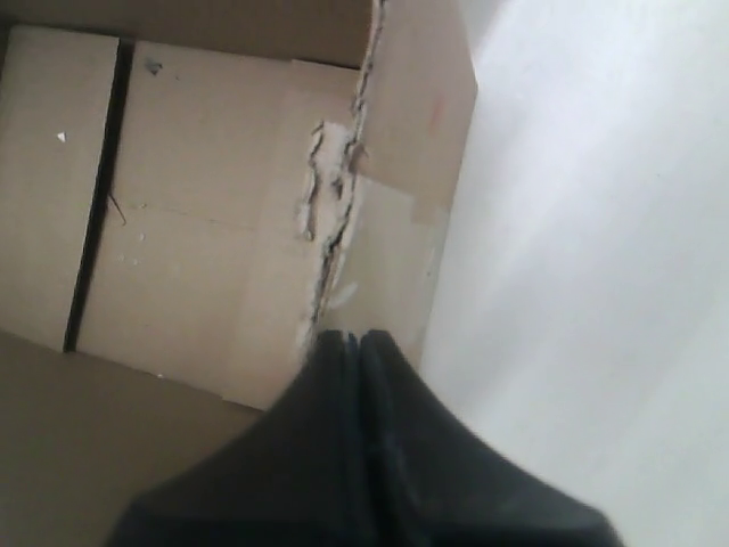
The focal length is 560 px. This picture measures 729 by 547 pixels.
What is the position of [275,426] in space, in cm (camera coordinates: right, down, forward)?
(-1.2, 2.4, 7.7)

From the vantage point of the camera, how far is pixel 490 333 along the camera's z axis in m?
0.288

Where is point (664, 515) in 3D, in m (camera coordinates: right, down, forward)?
(0.143, 0.126, 0.267)

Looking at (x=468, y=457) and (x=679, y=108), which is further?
(x=679, y=108)

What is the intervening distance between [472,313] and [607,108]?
119 mm

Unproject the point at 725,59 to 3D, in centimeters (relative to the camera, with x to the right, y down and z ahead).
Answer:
(16.3, -8.5, 25.5)

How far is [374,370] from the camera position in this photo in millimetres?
97

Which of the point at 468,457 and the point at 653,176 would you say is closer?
the point at 468,457

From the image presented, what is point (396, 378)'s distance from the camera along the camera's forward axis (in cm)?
9.4

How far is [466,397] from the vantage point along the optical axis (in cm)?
29.2

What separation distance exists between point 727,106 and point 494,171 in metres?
0.105

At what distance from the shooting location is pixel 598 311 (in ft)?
0.897

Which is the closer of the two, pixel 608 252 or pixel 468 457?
pixel 468 457

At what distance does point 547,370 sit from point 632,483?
0.064 metres

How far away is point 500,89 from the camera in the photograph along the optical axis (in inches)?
11.26

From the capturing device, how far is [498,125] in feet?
0.941

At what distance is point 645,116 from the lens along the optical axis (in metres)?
0.266

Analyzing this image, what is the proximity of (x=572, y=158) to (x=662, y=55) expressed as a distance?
0.197ft

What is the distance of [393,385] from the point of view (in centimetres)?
9.1

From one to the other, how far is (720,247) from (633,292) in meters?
0.041
